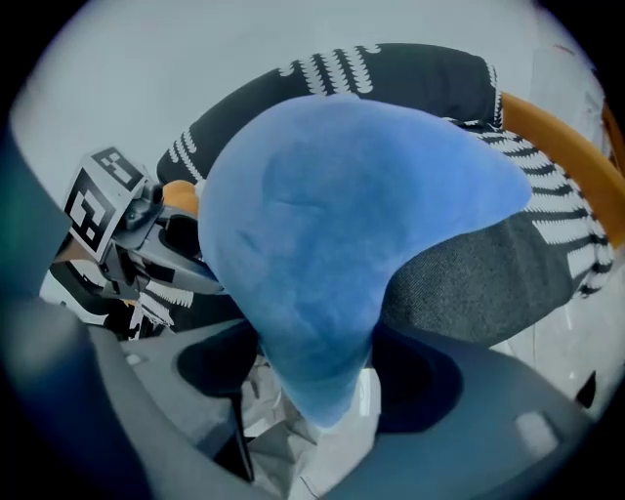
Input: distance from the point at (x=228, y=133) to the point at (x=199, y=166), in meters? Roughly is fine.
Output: About 0.21 m.
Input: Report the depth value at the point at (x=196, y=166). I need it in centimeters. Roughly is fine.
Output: About 48 cm.
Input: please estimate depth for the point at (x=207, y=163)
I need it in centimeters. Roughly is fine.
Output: About 47 cm.
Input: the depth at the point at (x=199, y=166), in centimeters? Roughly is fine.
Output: About 48 cm.
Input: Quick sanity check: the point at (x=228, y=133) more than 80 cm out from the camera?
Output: No.
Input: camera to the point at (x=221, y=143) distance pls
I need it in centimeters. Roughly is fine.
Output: About 42 cm.
